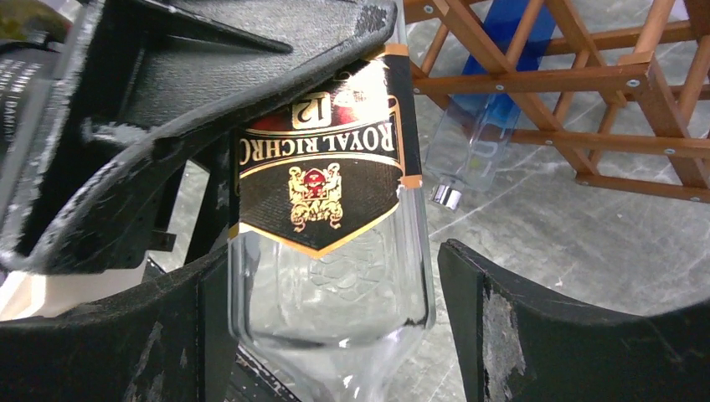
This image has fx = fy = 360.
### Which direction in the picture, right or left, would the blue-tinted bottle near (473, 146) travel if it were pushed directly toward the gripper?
Left

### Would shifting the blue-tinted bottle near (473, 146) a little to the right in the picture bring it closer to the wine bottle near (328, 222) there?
No

